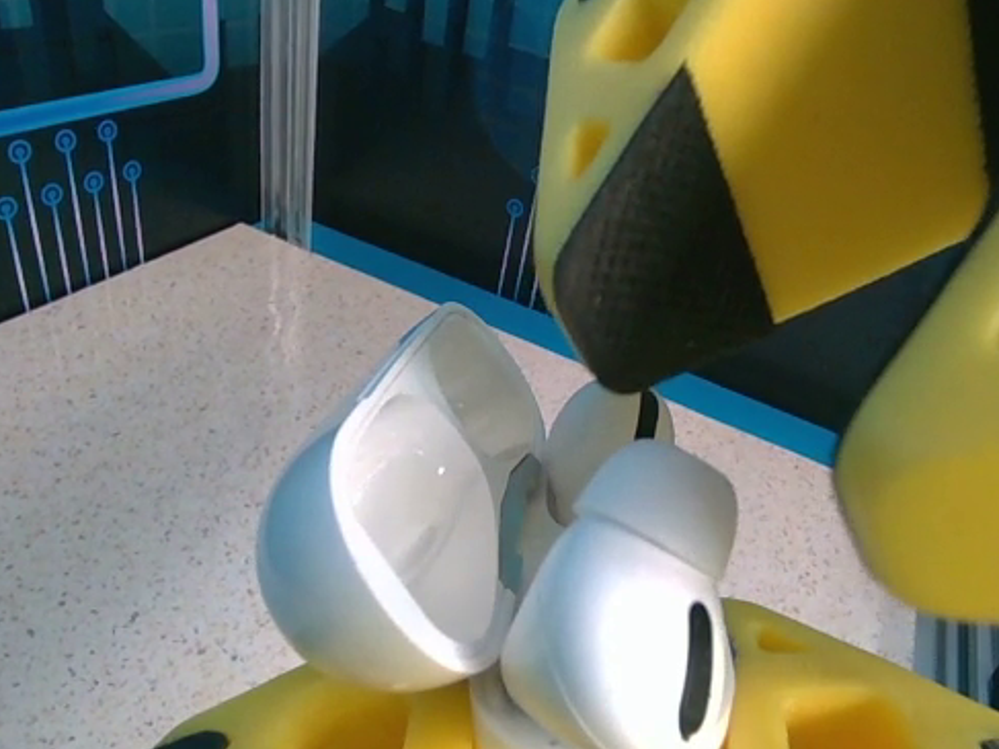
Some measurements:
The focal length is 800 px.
**Question:** Along the viewing direction, how far away is the charging case at pixel (x=394, y=518)?
**Answer:** The depth of the charging case at pixel (x=394, y=518) is 7.0 centimeters.

**Question:** Compute the real length of the seated earbud at pixel (x=618, y=661).
**Answer:** The physical length of the seated earbud at pixel (x=618, y=661) comes to roughly 2.6 centimeters.

**Question:** Where along the depth axis is the seated earbud at pixel (x=618, y=661), counting from the camera?
**Answer:** Relative to the camera, the seated earbud at pixel (x=618, y=661) sits at a depth of 6.1 centimeters.

**Question:** What's the grasp width for the seated earbud at pixel (x=618, y=661)?
**Answer:** Side to side, the width of the seated earbud at pixel (x=618, y=661) is about 1.7 centimeters.

